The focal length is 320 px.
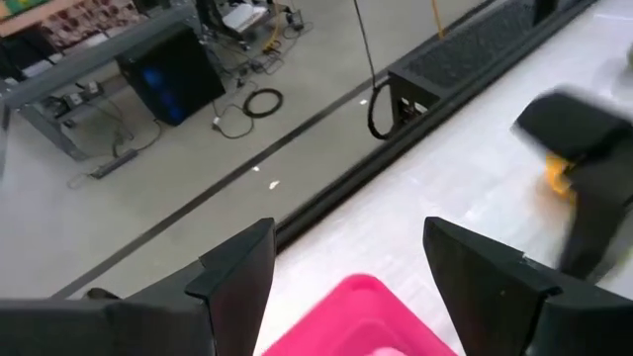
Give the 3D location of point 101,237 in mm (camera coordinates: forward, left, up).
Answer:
(1627, 1116, -289)

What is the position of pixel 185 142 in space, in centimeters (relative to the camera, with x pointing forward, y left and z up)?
(200.5, 83.8, 24.3)

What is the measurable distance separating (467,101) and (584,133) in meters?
0.294

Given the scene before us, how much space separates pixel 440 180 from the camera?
346 mm

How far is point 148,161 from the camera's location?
1962 mm

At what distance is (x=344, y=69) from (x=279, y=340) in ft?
7.031

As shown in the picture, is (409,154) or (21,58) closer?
(409,154)

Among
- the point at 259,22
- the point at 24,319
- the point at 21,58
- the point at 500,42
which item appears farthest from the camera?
the point at 259,22

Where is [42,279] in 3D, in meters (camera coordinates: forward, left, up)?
(1.532, 1.339, -0.473)

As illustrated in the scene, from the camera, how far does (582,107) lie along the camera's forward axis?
145 mm

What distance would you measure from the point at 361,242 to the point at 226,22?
2.924 m

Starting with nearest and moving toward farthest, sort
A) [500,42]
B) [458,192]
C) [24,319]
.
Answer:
[24,319] → [458,192] → [500,42]

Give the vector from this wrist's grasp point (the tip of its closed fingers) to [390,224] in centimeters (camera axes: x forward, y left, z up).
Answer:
(21.6, -6.2, -2.5)

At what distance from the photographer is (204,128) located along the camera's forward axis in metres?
2.071

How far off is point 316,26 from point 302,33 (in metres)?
0.144

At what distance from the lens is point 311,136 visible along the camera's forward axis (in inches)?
69.86

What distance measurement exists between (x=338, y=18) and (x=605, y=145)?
292.7 centimetres

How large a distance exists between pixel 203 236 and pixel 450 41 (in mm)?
1274

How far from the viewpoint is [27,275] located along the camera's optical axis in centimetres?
157.2

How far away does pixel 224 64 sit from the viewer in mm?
2568

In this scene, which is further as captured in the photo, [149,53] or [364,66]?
[364,66]

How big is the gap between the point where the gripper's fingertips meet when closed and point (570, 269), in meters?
0.120

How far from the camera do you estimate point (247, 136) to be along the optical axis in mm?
1906

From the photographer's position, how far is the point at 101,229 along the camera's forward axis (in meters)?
1.665

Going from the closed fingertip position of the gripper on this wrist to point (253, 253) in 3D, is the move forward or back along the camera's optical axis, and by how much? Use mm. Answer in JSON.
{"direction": "back", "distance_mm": 25}

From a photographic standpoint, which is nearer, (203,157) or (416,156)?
(416,156)

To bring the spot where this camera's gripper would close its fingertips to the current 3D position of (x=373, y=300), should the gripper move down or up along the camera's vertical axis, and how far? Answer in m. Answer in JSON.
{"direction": "down", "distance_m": 0.063}
